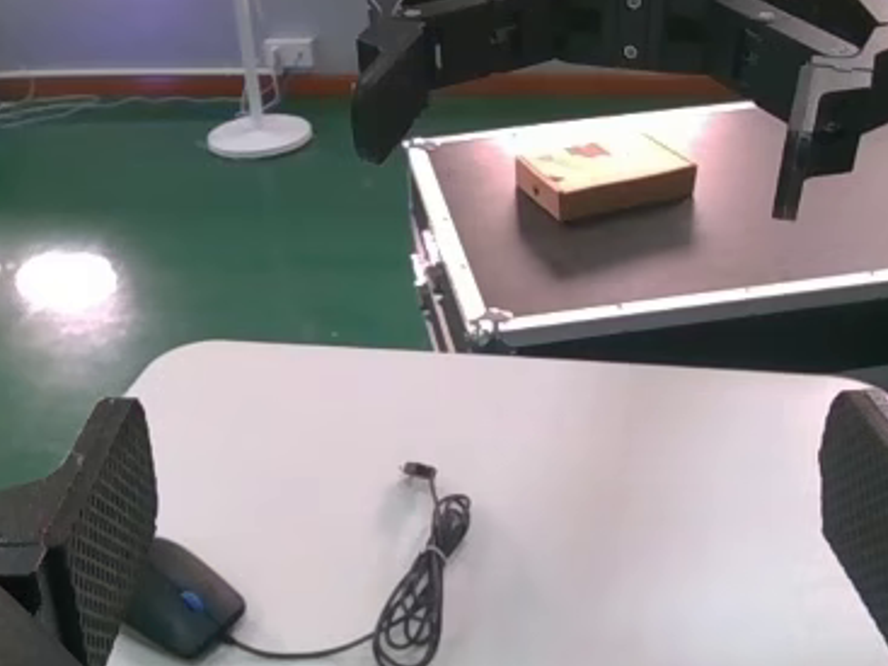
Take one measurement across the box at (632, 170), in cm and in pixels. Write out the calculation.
Actual size ≈ 28.8 cm
Opposite edges: (524, 190), (691, 160)
Apparent size = √((691 - 524)² + (190 - 160)²) = 170 px
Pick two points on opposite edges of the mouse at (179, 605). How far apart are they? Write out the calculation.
Actual size ≈ 5.7 cm
Opposite edges: (153, 645), (207, 564)
Apparent size = √((207 - 153)² + (645 - 564)²) = 97 px
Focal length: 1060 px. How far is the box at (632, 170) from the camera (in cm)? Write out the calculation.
Distance = focal length · actual size / apparent size = 1060 · 28.8 / 170 = 179.6 cm
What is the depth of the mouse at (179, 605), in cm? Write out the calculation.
Distance = focal length · actual size / apparent size = 1060 · 5.7 / 97 = 62.3 cm
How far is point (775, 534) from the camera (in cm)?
66.4
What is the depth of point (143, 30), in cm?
375.1
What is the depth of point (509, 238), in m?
1.605
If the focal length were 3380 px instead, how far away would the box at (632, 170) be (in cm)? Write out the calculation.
Distance = focal length · actual size / apparent size = 3380 · 28.8 / 170 = 572.6 cm
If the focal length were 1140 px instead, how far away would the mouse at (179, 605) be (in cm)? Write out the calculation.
Distance = focal length · actual size / apparent size = 1140 · 5.7 / 97 = 67.0 cm
